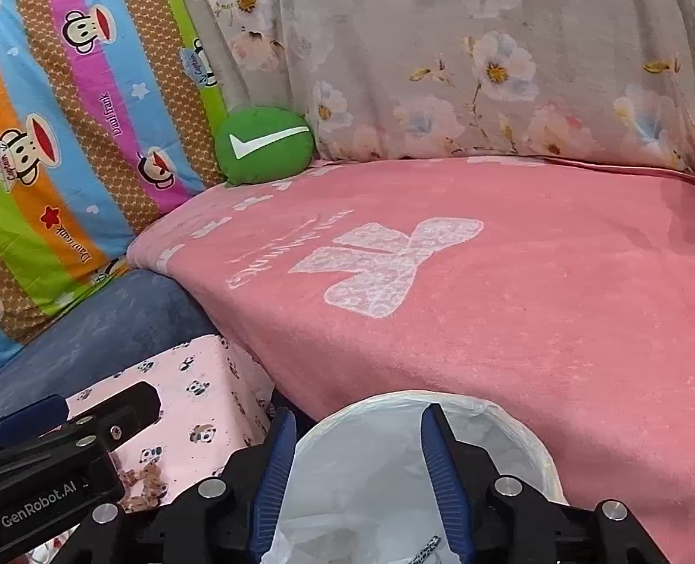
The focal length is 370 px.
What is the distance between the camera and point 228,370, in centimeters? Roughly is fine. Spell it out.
forty-nine centimetres
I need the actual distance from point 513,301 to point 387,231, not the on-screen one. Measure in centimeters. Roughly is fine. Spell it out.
twenty-seven centimetres
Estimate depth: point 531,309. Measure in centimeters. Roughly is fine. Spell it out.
thirty-six centimetres
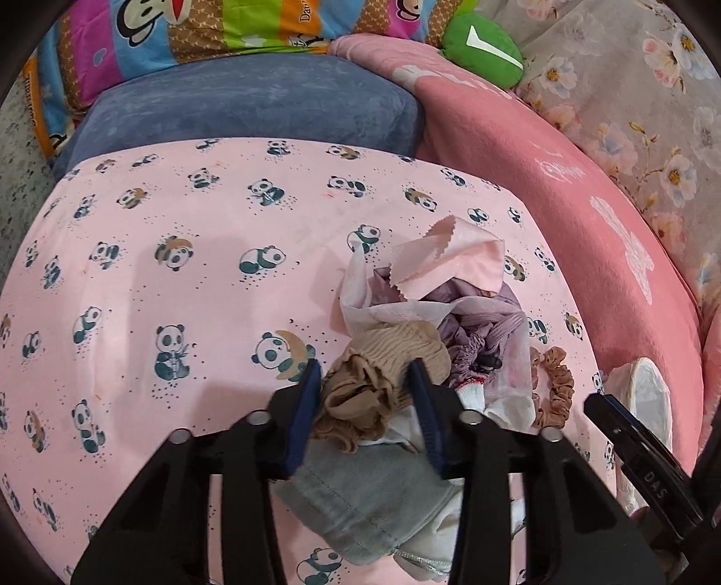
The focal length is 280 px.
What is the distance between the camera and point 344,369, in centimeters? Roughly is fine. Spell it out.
ten centimetres
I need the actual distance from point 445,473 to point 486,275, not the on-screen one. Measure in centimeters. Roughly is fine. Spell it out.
thirteen centimetres
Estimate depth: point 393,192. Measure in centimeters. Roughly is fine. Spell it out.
twenty-six centimetres
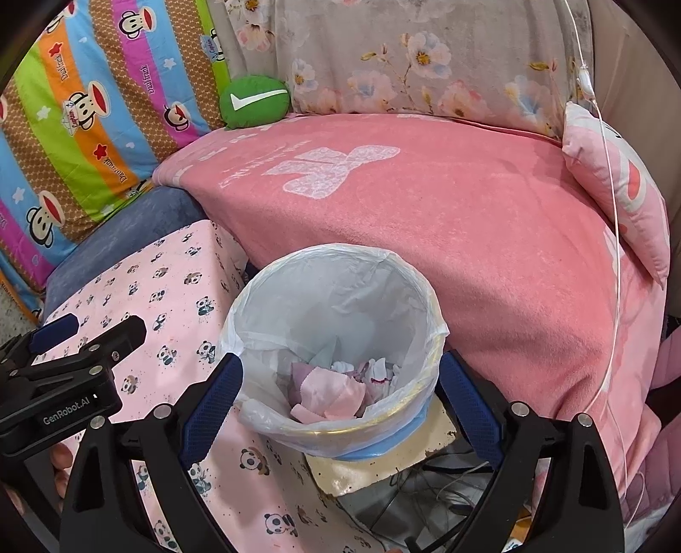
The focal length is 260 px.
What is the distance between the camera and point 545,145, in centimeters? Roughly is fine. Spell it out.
fifty centimetres
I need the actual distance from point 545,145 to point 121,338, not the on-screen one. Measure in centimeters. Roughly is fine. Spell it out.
ninety-two centimetres
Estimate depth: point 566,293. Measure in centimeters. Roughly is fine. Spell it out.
twenty-two centimetres
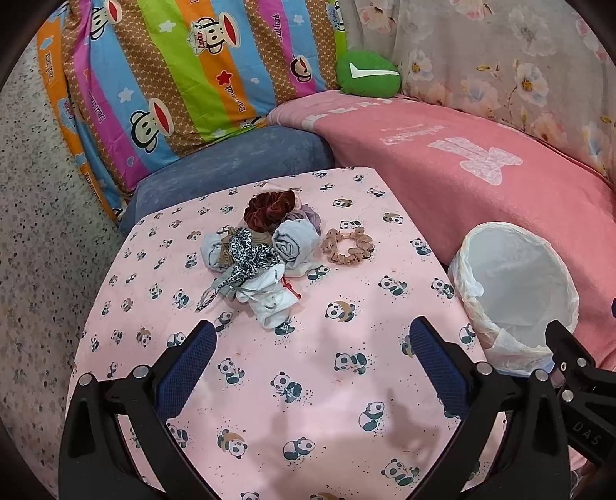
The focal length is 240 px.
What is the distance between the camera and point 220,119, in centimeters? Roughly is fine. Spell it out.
eighty-five centimetres
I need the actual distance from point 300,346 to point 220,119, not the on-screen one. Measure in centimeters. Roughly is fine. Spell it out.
ninety-eight centimetres
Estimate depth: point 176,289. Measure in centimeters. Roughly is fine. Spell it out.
thirty-four centimetres
